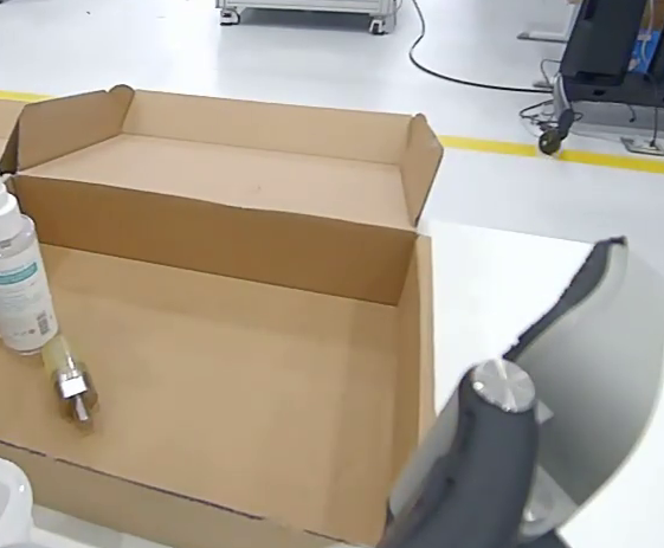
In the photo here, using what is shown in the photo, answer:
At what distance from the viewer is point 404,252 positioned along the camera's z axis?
1.352 ft

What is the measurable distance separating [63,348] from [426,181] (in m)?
0.28

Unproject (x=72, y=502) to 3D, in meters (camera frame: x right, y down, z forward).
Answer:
(-0.132, 0.118, 0.277)

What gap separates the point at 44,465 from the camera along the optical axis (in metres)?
0.26

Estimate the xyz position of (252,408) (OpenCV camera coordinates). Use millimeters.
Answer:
(-52, 84, 355)

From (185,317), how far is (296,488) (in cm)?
14.5

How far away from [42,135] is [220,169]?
0.16 meters

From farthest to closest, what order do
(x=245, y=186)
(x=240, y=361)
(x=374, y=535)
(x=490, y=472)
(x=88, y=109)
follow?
(x=88, y=109) > (x=245, y=186) > (x=240, y=361) > (x=374, y=535) > (x=490, y=472)

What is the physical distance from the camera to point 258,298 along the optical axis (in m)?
0.43

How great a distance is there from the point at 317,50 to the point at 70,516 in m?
2.45

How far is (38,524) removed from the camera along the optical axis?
28.1cm

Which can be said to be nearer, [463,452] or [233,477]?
[463,452]

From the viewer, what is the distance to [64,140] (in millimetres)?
467

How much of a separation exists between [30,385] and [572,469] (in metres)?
0.34

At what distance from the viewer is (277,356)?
389 millimetres

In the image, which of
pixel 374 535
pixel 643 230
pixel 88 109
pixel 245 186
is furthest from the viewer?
pixel 643 230

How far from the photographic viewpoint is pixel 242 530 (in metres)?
0.26

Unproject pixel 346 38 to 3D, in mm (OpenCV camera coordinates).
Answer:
(52, -1087, 2601)

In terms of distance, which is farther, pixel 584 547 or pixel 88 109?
pixel 88 109

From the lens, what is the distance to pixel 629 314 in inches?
3.74

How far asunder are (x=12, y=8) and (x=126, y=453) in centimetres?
343.7

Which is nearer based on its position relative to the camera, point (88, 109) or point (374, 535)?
point (374, 535)

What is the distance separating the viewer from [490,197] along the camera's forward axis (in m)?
1.64
